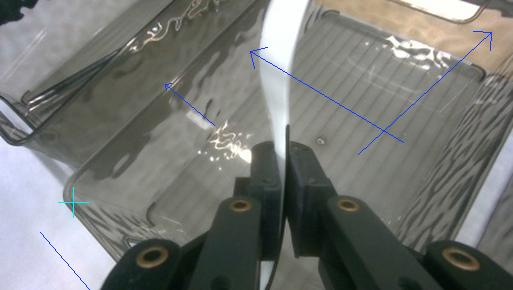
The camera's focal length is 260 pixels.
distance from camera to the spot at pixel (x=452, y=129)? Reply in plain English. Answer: The spot at pixel (x=452, y=129) has a depth from the camera of 19.3 cm.
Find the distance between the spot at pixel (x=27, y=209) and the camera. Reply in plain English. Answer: In this image, the depth of the spot at pixel (x=27, y=209) is roughly 21.4 cm.
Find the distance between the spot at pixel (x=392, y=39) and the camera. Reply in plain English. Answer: The z-distance from the camera to the spot at pixel (x=392, y=39) is 23.4 cm.
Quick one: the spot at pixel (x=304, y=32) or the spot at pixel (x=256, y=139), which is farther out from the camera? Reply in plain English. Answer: Depth comparison of the spot at pixel (x=256, y=139) and the spot at pixel (x=304, y=32): the farther is the spot at pixel (x=304, y=32).
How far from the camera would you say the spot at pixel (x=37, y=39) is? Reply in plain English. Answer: Measured from the camera, the spot at pixel (x=37, y=39) is 25.1 cm away.
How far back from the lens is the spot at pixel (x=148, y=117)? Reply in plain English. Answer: Along the camera's viewing axis, the spot at pixel (x=148, y=117) is 15.0 cm out.
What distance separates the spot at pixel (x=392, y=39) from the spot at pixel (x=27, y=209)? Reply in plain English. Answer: In the real scene, the spot at pixel (x=392, y=39) and the spot at pixel (x=27, y=209) are separated by 34.4 cm, point to point.
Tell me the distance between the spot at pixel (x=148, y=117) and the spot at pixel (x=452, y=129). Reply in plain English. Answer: Going straight from the spot at pixel (x=148, y=117) to the spot at pixel (x=452, y=129) covers 21.1 cm.
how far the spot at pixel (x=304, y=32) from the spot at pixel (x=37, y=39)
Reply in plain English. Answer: The distance separating the spot at pixel (x=304, y=32) and the spot at pixel (x=37, y=39) is roughly 25.5 cm.
